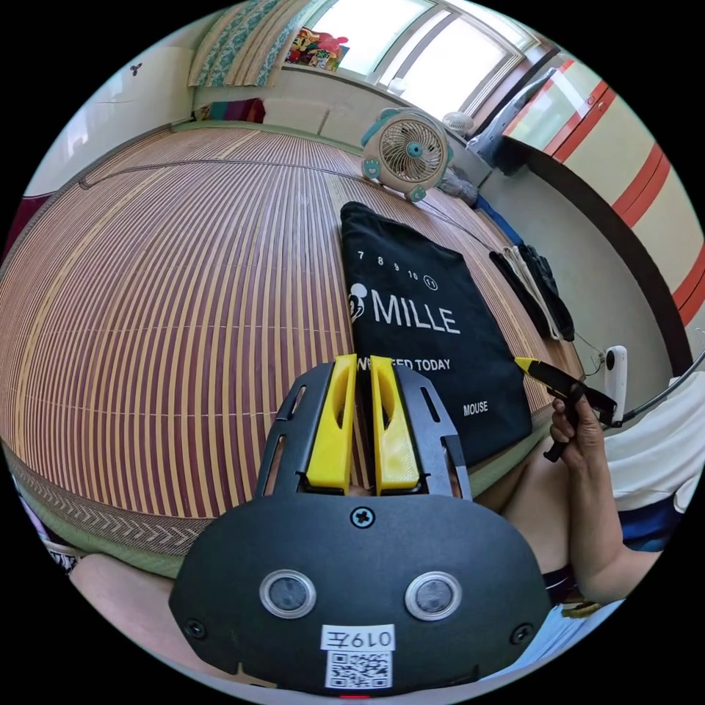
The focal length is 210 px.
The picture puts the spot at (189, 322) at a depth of 17.4cm.
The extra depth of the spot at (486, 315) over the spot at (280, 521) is 34.0cm.
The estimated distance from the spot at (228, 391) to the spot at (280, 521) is 15.8cm.
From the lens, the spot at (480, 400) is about 27.7cm away.
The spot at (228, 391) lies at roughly 16.8cm from the camera.
